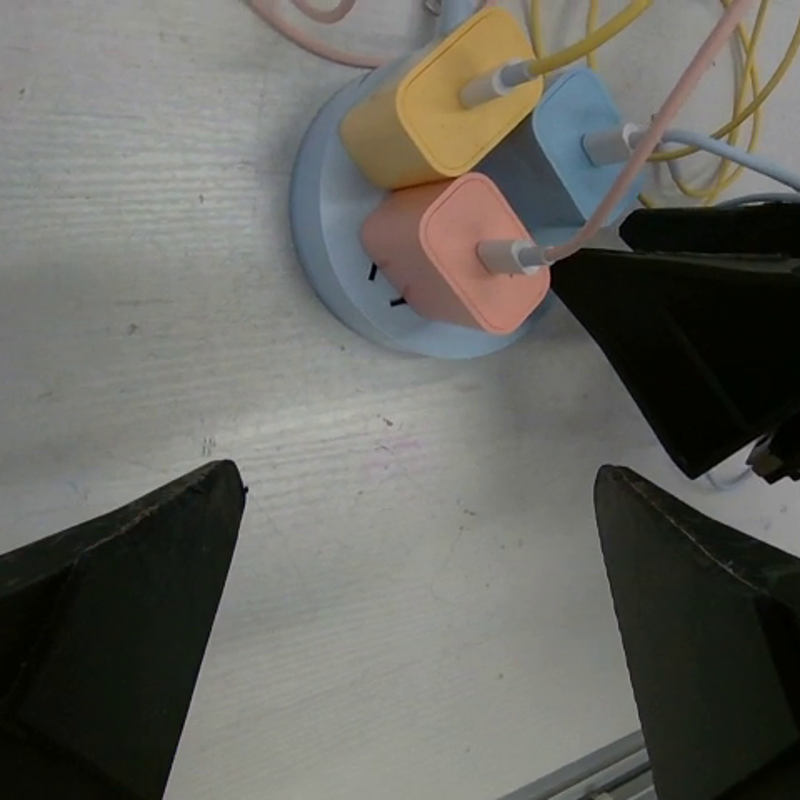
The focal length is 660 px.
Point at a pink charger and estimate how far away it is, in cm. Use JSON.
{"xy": [424, 234], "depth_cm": 16.6}
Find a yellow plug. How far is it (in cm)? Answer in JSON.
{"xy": [412, 134], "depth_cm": 15.8}
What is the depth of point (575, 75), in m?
0.177
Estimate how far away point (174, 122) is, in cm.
19.6
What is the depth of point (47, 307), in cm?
19.0
